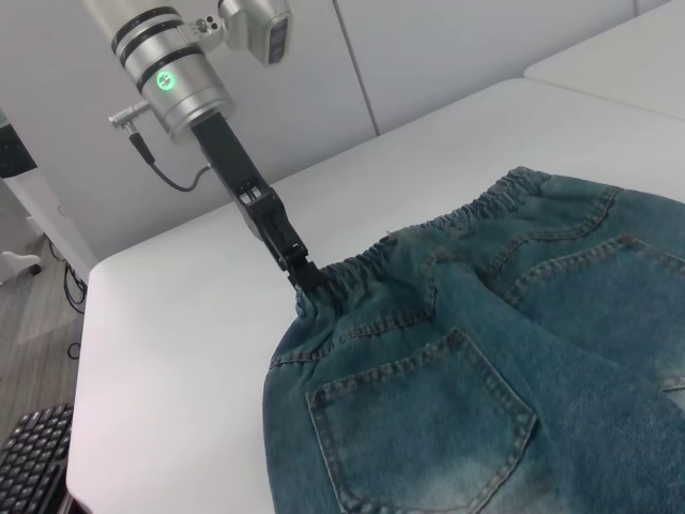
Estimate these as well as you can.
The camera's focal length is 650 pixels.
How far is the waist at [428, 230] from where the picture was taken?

The depth is 557mm.

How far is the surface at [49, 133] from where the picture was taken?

The depth is 747mm.

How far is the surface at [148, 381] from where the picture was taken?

The depth is 536mm.

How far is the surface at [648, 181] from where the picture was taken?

The depth is 535mm.

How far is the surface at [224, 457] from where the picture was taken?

The depth is 427mm.

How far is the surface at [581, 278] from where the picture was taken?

The depth is 448mm.

